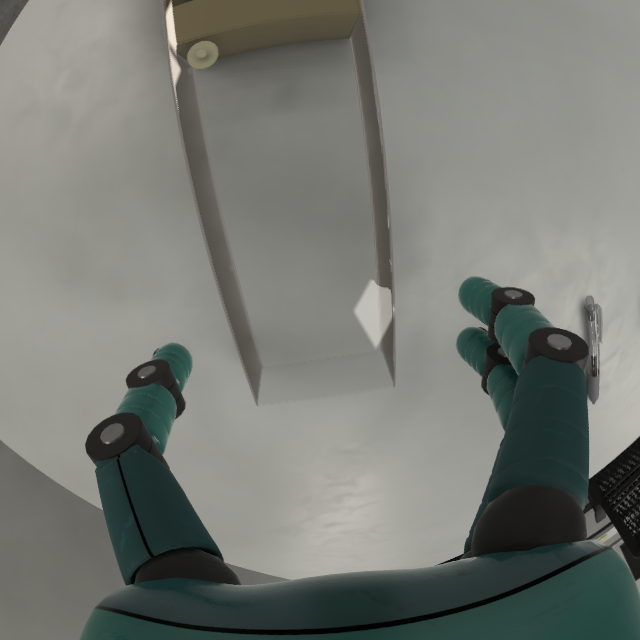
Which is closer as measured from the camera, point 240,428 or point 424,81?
point 424,81

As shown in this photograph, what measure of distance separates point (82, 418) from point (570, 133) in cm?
39.0

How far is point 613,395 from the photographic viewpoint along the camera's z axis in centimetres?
23.6

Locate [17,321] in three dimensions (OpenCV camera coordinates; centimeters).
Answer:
(-21.5, 0.1, 15.6)

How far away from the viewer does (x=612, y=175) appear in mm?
128

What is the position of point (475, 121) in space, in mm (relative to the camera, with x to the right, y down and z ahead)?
(74, -94, 120)

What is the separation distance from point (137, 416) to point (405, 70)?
6.61 inches

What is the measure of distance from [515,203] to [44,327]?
0.298 m

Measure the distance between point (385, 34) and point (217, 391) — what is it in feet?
0.703

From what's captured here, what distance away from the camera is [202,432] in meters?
0.210

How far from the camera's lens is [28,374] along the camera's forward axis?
0.589ft

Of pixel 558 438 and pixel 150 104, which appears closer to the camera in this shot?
pixel 558 438

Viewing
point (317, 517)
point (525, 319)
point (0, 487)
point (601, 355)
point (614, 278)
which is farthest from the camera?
point (0, 487)

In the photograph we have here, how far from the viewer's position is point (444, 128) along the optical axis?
0.400ft

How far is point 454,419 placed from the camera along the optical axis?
0.218m

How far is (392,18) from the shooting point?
0.310 feet

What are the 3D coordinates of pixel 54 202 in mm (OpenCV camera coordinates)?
(-144, -64, 123)

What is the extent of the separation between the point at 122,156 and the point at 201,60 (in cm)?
6.8

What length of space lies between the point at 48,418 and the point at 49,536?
976 millimetres

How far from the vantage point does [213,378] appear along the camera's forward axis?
0.609ft

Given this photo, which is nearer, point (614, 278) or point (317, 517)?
point (614, 278)

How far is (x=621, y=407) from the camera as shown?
0.252 metres

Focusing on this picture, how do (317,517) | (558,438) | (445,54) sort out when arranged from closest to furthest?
(558,438)
(445,54)
(317,517)
